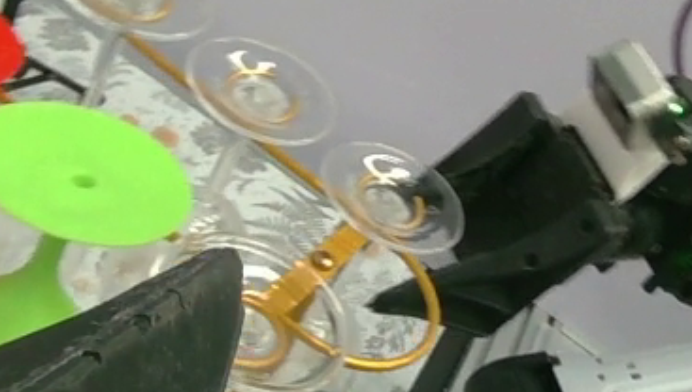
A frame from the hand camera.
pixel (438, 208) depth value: 0.385 meters
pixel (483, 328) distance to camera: 0.430 meters
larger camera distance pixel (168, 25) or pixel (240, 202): Pixel (240, 202)
